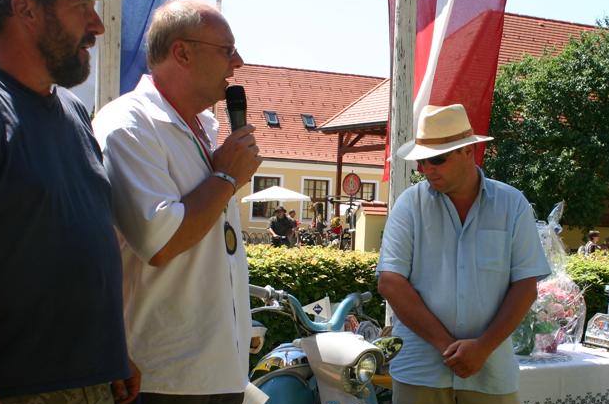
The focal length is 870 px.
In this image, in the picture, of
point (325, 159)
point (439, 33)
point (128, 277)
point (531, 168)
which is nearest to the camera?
point (128, 277)

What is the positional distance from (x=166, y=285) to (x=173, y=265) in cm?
6

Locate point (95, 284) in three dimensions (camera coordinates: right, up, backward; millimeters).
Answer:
(-484, -192, -2046)

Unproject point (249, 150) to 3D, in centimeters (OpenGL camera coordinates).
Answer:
(-15, 14, -243)

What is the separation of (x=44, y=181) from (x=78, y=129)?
25 centimetres

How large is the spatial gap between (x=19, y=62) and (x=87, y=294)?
0.57 m

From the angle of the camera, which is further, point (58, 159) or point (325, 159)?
point (325, 159)

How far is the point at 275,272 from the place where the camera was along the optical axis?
568cm

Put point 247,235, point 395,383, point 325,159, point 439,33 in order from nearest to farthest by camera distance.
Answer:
point 395,383, point 439,33, point 247,235, point 325,159

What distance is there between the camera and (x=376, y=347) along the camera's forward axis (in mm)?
3352

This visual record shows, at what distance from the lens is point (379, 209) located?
666 inches

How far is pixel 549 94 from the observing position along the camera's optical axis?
24.7 meters

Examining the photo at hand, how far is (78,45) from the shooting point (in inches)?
84.1

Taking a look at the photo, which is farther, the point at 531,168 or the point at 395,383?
the point at 531,168

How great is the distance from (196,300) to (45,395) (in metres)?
0.53

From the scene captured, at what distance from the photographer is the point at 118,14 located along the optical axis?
404 cm

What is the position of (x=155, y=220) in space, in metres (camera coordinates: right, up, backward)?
(-0.38, -0.05, -2.24)

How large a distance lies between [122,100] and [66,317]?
2.39 feet

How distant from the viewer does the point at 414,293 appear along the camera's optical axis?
3449mm

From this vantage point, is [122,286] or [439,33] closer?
[122,286]

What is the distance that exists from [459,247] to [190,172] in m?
1.40

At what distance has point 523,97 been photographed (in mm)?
25060

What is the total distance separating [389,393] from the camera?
4033mm
